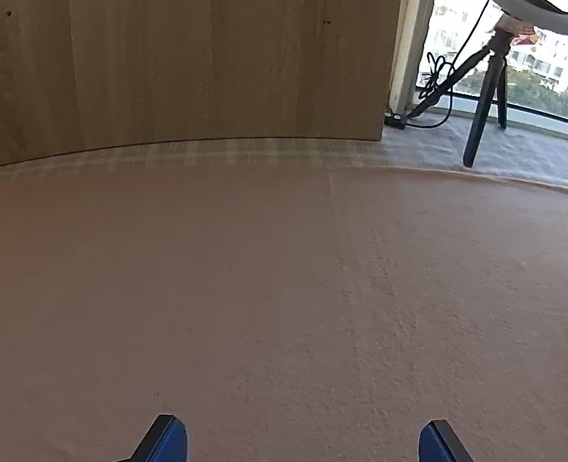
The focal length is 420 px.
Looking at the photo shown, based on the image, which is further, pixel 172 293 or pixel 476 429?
pixel 172 293

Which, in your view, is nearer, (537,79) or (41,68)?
(41,68)

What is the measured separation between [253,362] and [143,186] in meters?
0.24

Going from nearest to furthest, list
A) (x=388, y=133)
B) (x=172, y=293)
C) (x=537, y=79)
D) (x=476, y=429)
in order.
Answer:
(x=476, y=429) → (x=172, y=293) → (x=388, y=133) → (x=537, y=79)

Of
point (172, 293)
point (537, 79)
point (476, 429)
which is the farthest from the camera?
point (537, 79)

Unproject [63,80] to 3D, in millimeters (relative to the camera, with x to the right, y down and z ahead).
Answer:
(-256, -187, 419)

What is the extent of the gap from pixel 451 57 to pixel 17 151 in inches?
23.45

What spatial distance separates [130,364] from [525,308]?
13.11 inches

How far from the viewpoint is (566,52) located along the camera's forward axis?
0.57 metres

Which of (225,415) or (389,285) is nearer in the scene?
(225,415)

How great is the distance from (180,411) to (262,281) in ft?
0.41

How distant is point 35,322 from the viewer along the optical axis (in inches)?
11.46

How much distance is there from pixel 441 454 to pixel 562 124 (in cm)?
78.5

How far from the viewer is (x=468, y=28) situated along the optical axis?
0.51 m

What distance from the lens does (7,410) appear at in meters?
0.23

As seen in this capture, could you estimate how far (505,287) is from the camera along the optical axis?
34.1 centimetres

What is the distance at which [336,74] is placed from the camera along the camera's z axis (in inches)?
18.28

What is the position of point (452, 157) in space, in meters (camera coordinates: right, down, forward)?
(0.217, -0.103, 0.509)

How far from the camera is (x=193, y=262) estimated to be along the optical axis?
347mm

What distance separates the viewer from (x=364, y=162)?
47.8 cm

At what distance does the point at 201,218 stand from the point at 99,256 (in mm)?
103

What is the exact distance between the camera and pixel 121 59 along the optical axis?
0.42 metres

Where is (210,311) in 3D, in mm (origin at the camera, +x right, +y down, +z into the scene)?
(-56, 60, 309)
